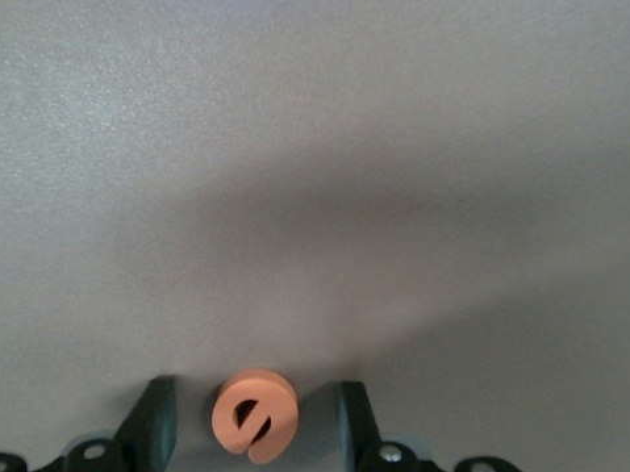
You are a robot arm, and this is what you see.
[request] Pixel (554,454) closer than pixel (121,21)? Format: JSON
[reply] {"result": false}
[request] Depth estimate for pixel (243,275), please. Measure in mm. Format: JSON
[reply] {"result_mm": 152}
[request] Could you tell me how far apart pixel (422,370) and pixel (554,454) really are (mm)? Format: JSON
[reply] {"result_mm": 52}
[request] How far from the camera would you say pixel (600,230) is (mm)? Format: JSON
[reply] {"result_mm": 157}
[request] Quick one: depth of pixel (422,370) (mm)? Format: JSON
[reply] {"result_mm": 160}
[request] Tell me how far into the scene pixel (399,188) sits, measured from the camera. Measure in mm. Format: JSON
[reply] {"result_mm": 151}
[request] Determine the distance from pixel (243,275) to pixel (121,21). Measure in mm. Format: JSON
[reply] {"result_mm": 81}
